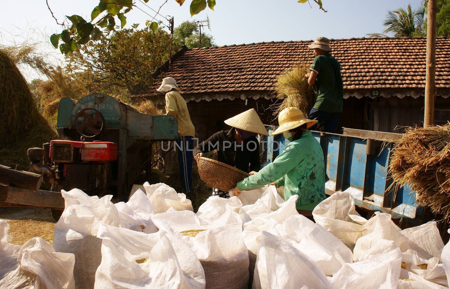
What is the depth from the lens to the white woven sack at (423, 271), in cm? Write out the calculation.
Edge pixels: (399, 276), (446, 276)
Physical size parallel to the image plane ≈ 23.5 cm
Size in pixels = 446 - 399 = 47 px
Focal length ≈ 340 px
Depth = focal length · physical size / size in pixels = 340 · 23.5 / 47 = 170.0 cm
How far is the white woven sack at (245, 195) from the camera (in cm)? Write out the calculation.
Edge pixels: (228, 193), (267, 188)
Physical size parallel to the image plane ≈ 37.4 cm
Size in pixels = √((267 - 228)² + (193 - 188)²) = 39 px
Depth = focal length · physical size / size in pixels = 340 · 37.4 / 39 = 326.1 cm
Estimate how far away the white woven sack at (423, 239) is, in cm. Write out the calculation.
Edge pixels: (400, 231), (440, 261)
Physical size parallel to the image plane ≈ 30.2 cm
Size in pixels = √((440 - 400)² + (261 - 231)²) = 50 px
Depth = focal length · physical size / size in pixels = 340 · 30.2 / 50 = 205.4 cm
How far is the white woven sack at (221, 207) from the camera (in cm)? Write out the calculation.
Edge pixels: (196, 215), (238, 198)
Physical size parallel to the image plane ≈ 35.4 cm
Size in pixels = √((238 - 196)² + (215 - 198)²) = 45 px
Depth = focal length · physical size / size in pixels = 340 · 35.4 / 45 = 267.5 cm
